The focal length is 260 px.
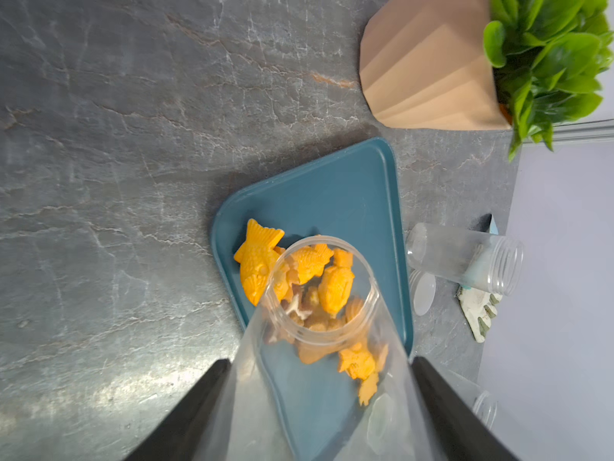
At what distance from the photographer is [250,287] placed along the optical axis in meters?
0.184

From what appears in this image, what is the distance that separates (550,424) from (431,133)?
0.774 meters

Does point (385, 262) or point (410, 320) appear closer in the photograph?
point (385, 262)

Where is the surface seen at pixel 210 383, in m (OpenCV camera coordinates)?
(-0.029, 0.044, 0.081)

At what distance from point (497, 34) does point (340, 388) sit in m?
0.197

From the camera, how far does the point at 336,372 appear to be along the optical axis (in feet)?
0.318

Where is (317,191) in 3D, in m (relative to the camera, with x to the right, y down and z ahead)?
(0.010, -0.034, 0.240)

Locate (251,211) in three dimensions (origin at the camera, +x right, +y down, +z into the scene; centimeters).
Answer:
(-4.2, -1.4, 20.1)

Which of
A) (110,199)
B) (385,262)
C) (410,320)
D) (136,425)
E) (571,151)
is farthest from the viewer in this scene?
(571,151)

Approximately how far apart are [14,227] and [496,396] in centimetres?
99.6

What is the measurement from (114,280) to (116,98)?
0.097 meters

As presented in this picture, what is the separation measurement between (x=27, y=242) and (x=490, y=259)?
1.235 ft

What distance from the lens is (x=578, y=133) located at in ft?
1.981

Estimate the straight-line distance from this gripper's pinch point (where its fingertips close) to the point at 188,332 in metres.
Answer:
0.128

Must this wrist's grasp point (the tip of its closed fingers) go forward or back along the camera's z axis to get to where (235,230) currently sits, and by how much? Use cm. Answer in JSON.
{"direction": "forward", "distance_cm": 9.9}

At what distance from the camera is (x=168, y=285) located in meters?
0.175

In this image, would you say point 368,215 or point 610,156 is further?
point 610,156

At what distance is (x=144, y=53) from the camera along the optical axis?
0.149 m

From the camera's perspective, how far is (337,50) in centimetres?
23.4

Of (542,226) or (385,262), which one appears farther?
(542,226)

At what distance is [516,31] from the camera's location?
5.70 inches

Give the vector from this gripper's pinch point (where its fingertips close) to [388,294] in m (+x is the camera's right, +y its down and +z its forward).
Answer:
(0.106, 0.029, 0.243)

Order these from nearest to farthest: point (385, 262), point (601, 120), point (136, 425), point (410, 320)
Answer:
point (136, 425) < point (385, 262) < point (410, 320) < point (601, 120)

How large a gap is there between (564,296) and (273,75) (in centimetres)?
83.0

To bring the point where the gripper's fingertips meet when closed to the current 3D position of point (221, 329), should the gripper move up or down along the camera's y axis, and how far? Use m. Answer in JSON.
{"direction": "down", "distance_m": 0.022}

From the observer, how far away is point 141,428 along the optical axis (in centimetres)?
17.8

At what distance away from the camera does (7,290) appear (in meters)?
0.131
